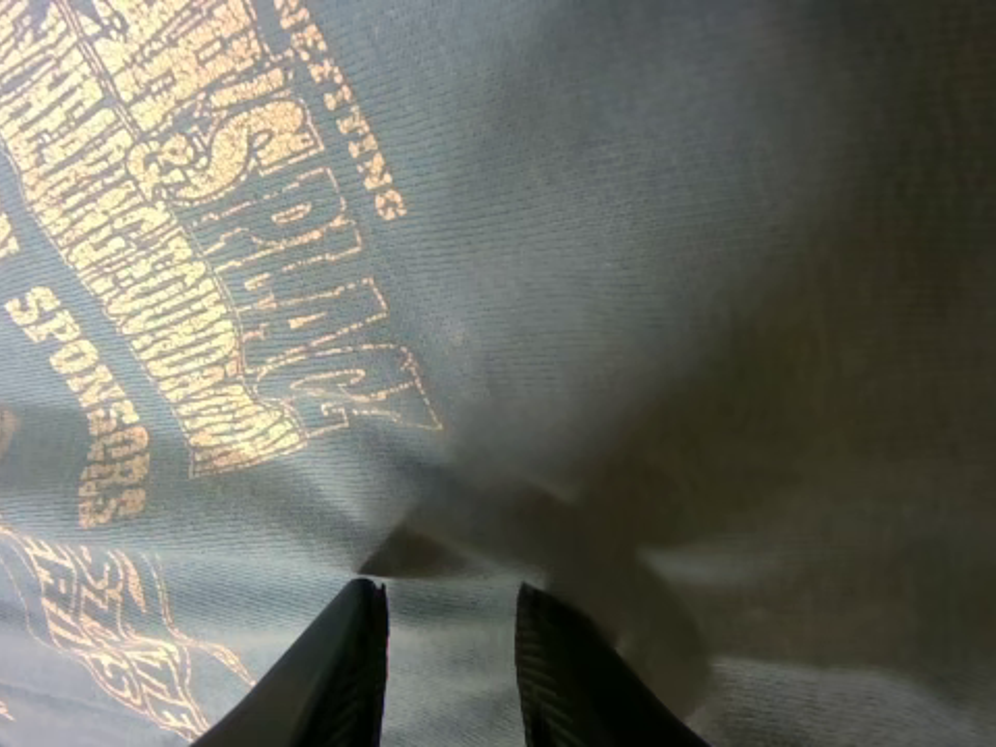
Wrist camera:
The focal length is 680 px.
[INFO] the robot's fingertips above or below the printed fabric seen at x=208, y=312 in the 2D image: below
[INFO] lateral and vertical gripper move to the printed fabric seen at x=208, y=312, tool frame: 32 mm left, 41 mm up
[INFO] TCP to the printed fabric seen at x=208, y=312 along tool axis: 13 mm
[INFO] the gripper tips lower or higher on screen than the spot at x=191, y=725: higher
